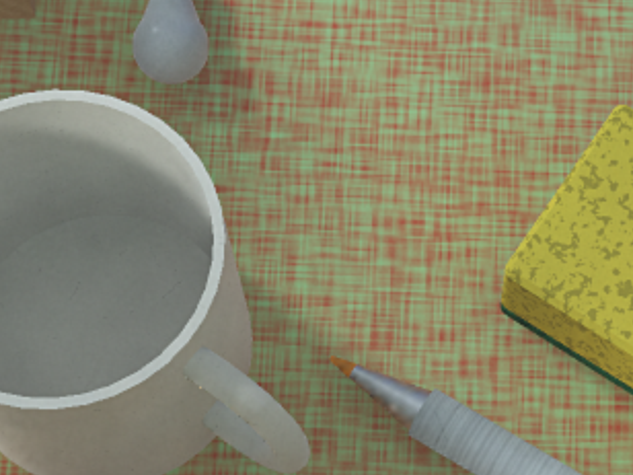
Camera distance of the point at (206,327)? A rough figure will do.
~55cm.
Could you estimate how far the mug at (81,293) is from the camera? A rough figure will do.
~65cm.
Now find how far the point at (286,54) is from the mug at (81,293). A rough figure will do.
~10cm.
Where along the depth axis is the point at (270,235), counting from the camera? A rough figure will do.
~65cm.
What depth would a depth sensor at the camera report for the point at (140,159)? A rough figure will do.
~60cm.
